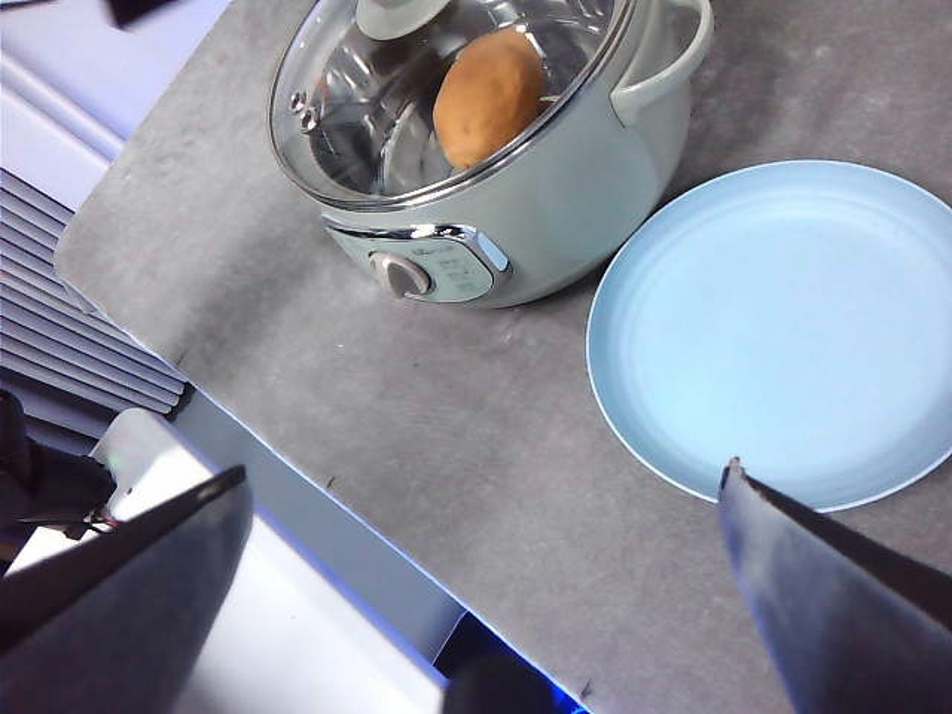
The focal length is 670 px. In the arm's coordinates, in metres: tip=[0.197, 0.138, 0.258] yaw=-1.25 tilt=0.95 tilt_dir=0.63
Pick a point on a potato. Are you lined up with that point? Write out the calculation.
Potato: at (487, 100)
Going straight down, the gripper lands at: (682, 638)
Gap right in the image ≈ -0.059 m
Gap up in the image ≈ 0.292 m
Image right, in the arm's axes = (cos(yaw), sin(yaw)) = (cos(-1.25), sin(-1.25)) = (0.315, -0.949)
Image up, in the arm's axes = (-sin(yaw), cos(yaw)) = (0.949, 0.315)
Move = gap right * image right + gap up * image up = -0.059 * (0.315, -0.949) + 0.292 * (0.949, 0.315) = (0.259, 0.148) m
Target = tip + move = (0.197, 0.138) + (0.259, 0.148) = (0.456, 0.286) m
Length of the move = sqrt(0.259^2 + 0.148^2) = 0.298 m
Lined up (within 0.02 m)? 0.298 >= 0.02, so no
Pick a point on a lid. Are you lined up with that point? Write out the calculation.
Lid: at (354, 142)
Going straight down, the gripper lands at: (682, 638)
Gap right in the image ≈ -0.163 m
Gap up in the image ≈ 0.310 m
Image right, in the arm's axes = (cos(yaw), sin(yaw)) = (cos(-1.25), sin(-1.25)) = (0.315, -0.949)
Image up, in the arm's axes = (-sin(yaw), cos(yaw)) = (0.949, 0.315)
Move = gap right * image right + gap up * image up = -0.163 * (0.315, -0.949) + 0.310 * (0.949, 0.315) = (0.243, 0.252) m
Target = tip + move = (0.197, 0.138) + (0.243, 0.252) = (0.440, 0.390) m
Length of the move = sqrt(0.243^2 + 0.252^2) = 0.350 m
Lined up (within 0.02 m)? 0.350 >= 0.02, so no
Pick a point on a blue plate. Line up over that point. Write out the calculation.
Blue plate: at (771, 319)
Going straight down, the gripper lands at: (682, 638)
Gap right in the image ≈ 0.073 m
Gap up in the image ≈ 0.160 m
Image right, in the arm's axes = (cos(yaw), sin(yaw)) = (cos(-1.25), sin(-1.25)) = (0.315, -0.949)
Image up, in the arm's axes = (-sin(yaw), cos(yaw)) = (0.949, 0.315)
Move = gap right * image right + gap up * image up = 0.073 * (0.315, -0.949) + 0.160 * (0.949, 0.315) = (0.175, -0.019) m
Target = tip + move = (0.197, 0.138) + (0.175, -0.019) = (0.372, 0.119) m
Length of the move = sqrt(0.175^2 + (-0.019)^2) = 0.176 m
Lined up before moving (within 0.02 m)? 0.176 >= 0.02, so no
